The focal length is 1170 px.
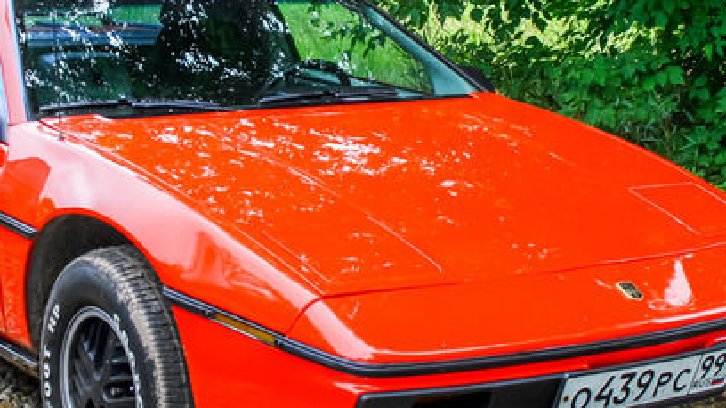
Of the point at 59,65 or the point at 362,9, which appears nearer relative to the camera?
the point at 59,65

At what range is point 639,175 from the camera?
11.2ft

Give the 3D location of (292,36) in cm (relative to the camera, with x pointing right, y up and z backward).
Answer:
(-24, 56, -395)

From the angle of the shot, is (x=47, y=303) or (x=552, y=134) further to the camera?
(x=552, y=134)

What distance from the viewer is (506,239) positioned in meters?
2.79

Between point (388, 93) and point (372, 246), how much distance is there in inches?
51.6

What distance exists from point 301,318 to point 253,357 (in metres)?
0.16

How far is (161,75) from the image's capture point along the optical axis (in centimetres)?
350

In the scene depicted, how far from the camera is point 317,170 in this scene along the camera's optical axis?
119 inches

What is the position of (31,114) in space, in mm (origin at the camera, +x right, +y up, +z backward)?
(-930, 249, -3257)

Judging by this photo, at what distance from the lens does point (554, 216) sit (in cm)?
296

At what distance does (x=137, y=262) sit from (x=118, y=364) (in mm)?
263

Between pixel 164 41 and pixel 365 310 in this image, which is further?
pixel 164 41

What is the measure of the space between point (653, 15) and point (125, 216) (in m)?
3.70

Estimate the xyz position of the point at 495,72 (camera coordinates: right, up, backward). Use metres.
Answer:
(0.78, 0.78, -6.96)

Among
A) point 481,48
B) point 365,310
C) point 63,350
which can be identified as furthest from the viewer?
point 481,48

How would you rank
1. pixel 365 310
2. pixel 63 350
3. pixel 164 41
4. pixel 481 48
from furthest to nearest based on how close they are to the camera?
1. pixel 481 48
2. pixel 164 41
3. pixel 63 350
4. pixel 365 310

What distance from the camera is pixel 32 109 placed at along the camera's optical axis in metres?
3.27

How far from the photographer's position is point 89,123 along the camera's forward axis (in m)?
3.22

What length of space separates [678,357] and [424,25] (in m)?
4.24

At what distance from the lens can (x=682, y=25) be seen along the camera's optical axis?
5.87 meters

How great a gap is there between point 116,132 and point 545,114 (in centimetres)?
152

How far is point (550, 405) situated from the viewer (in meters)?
2.57
